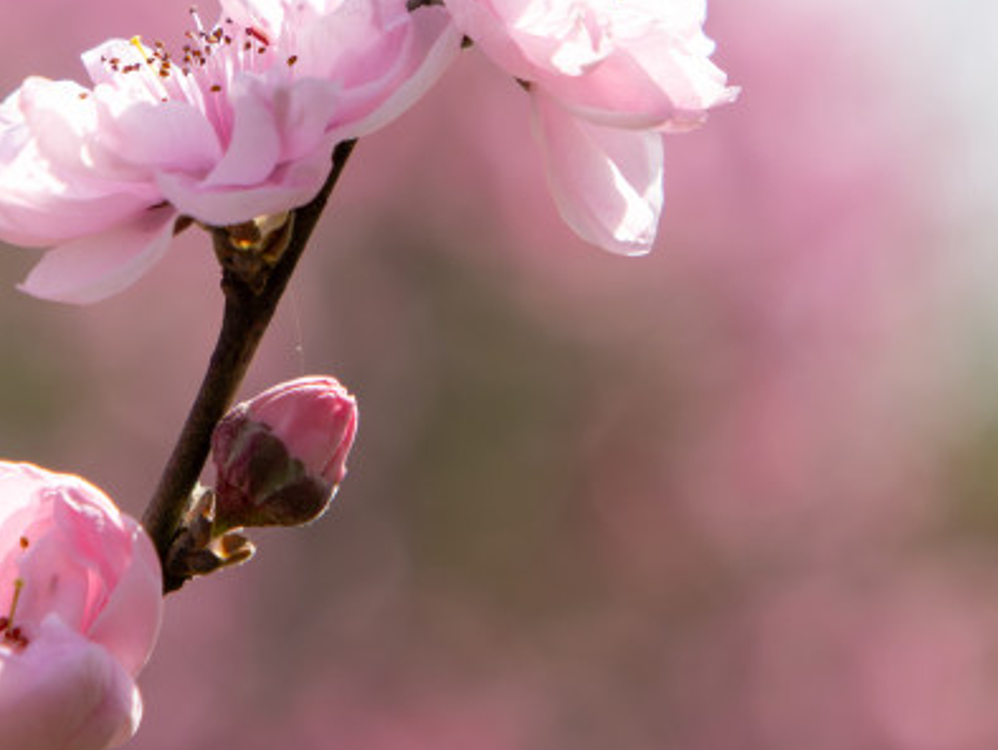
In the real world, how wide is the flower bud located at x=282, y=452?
0.9 cm.
